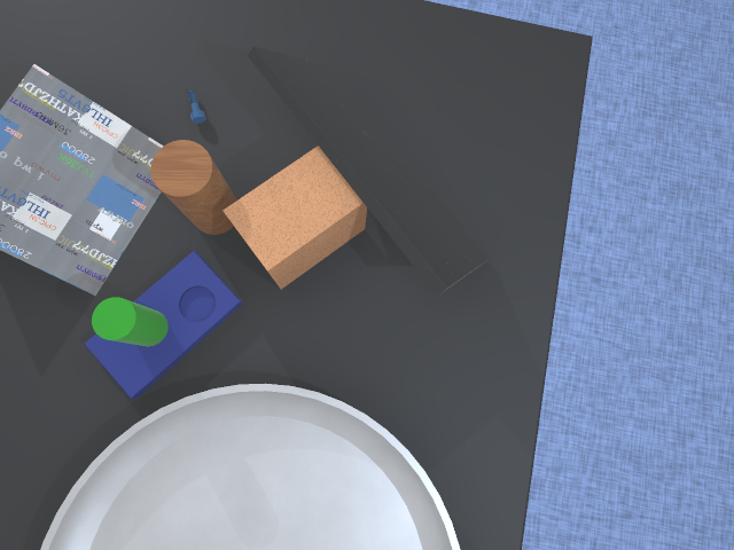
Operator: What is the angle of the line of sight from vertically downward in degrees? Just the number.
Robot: 12
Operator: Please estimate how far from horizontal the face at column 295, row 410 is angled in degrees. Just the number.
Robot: 31
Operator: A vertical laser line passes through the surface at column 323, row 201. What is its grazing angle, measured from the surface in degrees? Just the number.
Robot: 90
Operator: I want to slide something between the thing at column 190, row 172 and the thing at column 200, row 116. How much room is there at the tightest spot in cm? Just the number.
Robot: 5.0
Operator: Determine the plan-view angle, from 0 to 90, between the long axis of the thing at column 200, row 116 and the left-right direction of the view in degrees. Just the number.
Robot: 71
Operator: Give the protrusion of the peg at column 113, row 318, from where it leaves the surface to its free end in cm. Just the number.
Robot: 5.0
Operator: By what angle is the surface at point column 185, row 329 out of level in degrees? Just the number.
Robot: 0
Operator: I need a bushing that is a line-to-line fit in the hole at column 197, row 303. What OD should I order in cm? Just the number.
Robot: 2.3
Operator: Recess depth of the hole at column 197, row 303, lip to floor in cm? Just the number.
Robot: 0.3
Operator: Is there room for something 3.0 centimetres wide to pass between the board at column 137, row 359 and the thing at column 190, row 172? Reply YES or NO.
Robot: NO
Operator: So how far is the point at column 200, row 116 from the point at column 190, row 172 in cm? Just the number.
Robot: 9.6
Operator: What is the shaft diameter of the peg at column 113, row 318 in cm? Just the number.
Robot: 2.3
